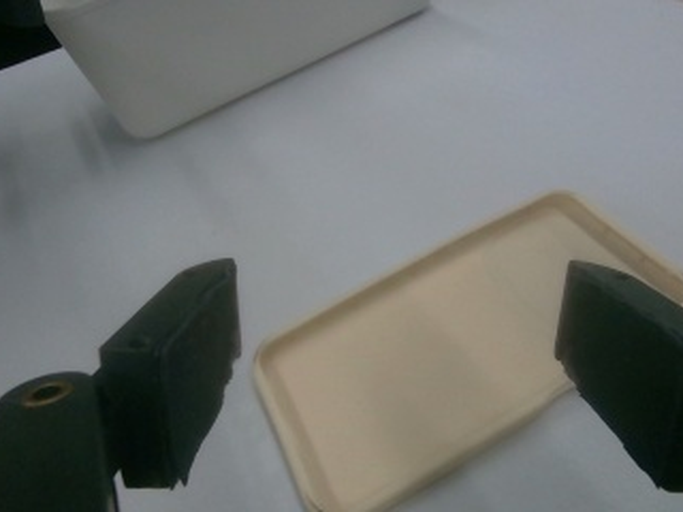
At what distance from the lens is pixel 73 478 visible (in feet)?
0.165

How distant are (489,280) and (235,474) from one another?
0.131 m

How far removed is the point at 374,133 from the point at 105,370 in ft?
0.809

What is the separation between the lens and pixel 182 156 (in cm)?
31.2

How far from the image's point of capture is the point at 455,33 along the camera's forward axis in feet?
1.135

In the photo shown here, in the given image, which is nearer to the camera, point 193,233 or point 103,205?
point 193,233

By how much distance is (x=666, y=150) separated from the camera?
23.5 centimetres

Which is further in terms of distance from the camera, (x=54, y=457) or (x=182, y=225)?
(x=182, y=225)

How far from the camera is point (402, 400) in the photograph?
0.180m

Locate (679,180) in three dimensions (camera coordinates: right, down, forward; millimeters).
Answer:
(166, -37, 221)

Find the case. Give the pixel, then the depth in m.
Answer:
(459, 361), 0.185 m

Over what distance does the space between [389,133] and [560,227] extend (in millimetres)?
119

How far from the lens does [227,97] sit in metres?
0.331

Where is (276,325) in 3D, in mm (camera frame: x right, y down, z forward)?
(-30, 32, 215)

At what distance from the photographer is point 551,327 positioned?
18.6 cm

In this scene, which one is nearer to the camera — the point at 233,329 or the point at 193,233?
the point at 233,329

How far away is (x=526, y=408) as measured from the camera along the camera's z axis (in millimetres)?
168

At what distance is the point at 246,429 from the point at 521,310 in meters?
0.123
